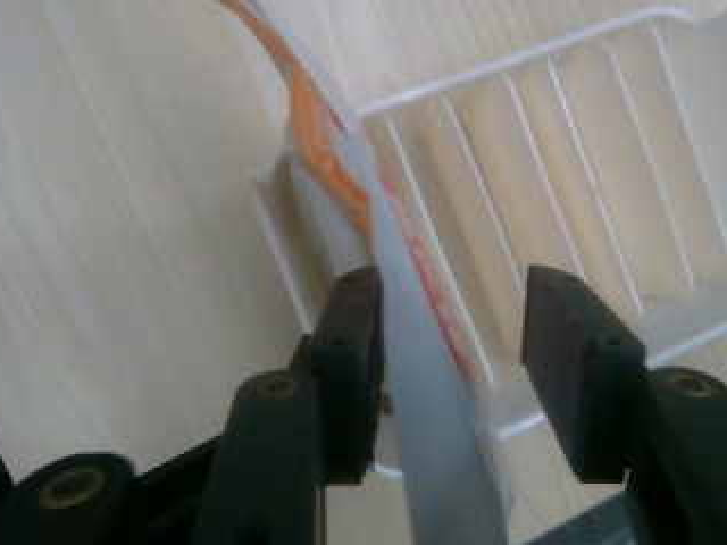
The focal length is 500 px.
Input: The basket at pixel (x=725, y=205) and pixel (x=616, y=450): which is further from the camera? Use a full sentence.
Output: When the basket at pixel (x=725, y=205) and pixel (x=616, y=450) are compared by camera distance, the farther is the basket at pixel (x=725, y=205).
Input: How far away from the viewer does pixel (x=185, y=239) sit? Use a full sentence.
Output: By my estimate, pixel (x=185, y=239) is 26.4 cm from the camera.
Input: Determine the distance from pixel (x=591, y=260) to pixel (x=44, y=71). Use a full sentence.
Output: A straight line from pixel (x=591, y=260) to pixel (x=44, y=71) would be 28.9 cm long.
